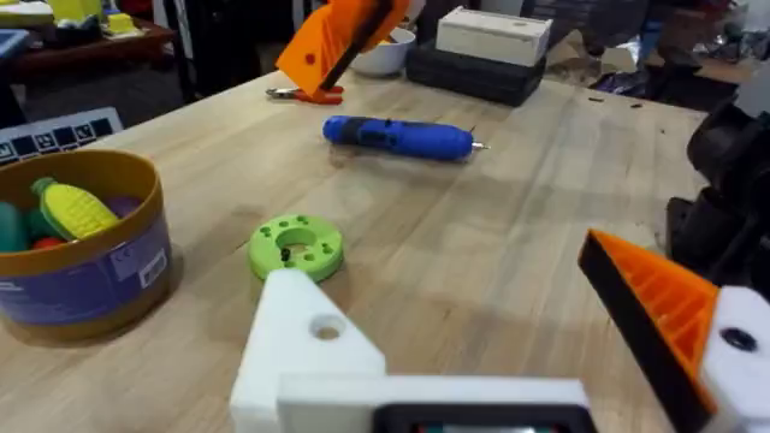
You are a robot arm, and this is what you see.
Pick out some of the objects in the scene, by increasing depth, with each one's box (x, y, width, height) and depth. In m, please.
- brown plastic tub: [0, 150, 171, 192], 0.304 m
- yellow toy corn: [31, 177, 88, 64], 0.318 m
- green plastic ring: [248, 214, 95, 69], 0.399 m
- blue electric screwdriver: [324, 115, 164, 45], 0.578 m
- red pliers: [266, 87, 78, 18], 0.748 m
- black case: [405, 41, 140, 66], 0.755 m
- white box: [437, 6, 115, 60], 0.767 m
- white bowl: [350, 28, 66, 49], 0.822 m

